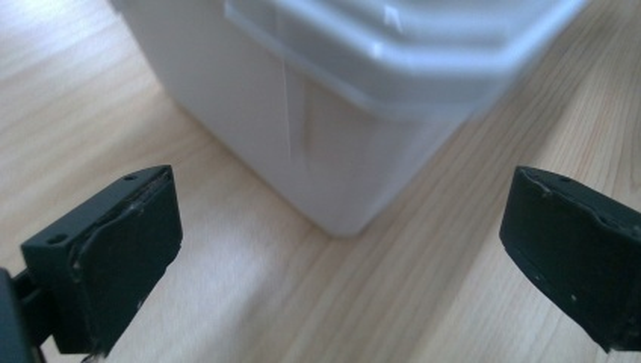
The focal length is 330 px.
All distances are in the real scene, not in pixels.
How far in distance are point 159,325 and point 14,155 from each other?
129 mm

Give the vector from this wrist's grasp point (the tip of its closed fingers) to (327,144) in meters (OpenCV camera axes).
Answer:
(-0.008, -0.015, 0.005)

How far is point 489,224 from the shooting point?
0.598ft

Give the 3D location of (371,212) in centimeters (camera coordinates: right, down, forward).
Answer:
(2.4, 1.4, 15.5)

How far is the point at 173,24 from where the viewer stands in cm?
13.2

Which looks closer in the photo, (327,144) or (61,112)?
(327,144)

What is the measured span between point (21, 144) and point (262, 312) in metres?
0.165

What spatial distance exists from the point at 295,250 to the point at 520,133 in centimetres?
16.4

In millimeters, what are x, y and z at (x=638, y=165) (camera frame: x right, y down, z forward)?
(203, -10, 208)

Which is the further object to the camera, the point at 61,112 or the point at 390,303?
the point at 61,112

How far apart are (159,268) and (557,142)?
0.239 m

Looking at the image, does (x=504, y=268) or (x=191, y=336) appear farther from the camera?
(x=504, y=268)

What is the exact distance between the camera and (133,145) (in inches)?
7.41

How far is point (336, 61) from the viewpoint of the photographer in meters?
0.073

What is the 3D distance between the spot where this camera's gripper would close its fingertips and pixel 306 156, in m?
0.030

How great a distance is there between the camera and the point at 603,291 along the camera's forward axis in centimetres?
6.1

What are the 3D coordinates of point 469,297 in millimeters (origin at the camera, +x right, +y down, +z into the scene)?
(75, 58, 164)

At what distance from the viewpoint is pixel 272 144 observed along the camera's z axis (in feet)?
0.480

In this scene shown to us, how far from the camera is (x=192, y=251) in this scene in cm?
16.4

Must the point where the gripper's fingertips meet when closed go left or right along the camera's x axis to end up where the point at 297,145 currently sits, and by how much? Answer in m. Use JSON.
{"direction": "left", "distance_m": 0.019}

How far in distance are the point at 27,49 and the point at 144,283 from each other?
0.237 m

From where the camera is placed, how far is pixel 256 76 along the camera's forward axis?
0.106 meters

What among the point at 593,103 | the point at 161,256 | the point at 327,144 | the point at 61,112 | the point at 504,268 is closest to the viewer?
the point at 161,256

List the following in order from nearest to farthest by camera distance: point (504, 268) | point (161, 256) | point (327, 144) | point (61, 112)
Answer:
point (161, 256)
point (327, 144)
point (504, 268)
point (61, 112)

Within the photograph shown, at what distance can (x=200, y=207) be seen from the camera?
0.572 feet

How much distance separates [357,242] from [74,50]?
22.4 centimetres

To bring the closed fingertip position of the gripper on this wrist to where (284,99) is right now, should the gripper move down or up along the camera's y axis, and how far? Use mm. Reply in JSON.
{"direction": "up", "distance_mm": 28}
